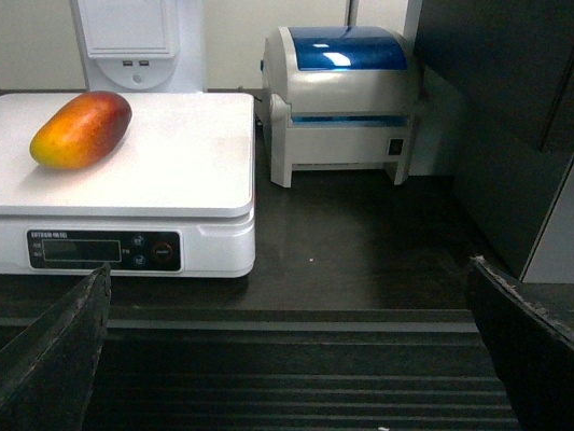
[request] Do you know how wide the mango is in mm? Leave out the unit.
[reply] 57
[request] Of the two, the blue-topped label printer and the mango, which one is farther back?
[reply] blue-topped label printer
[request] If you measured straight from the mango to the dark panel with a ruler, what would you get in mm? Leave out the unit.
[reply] 342
